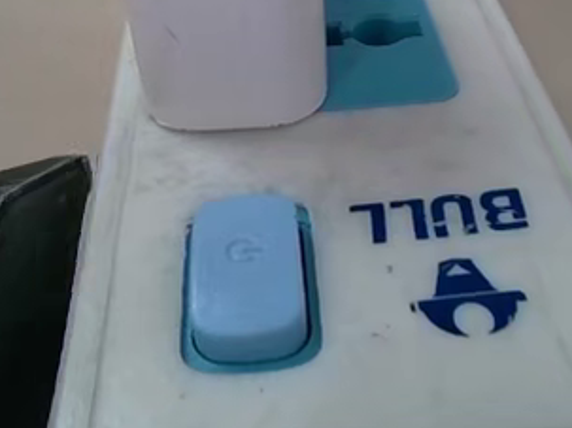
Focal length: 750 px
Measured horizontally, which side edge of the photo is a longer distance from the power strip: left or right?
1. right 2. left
2
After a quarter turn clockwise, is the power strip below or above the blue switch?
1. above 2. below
2
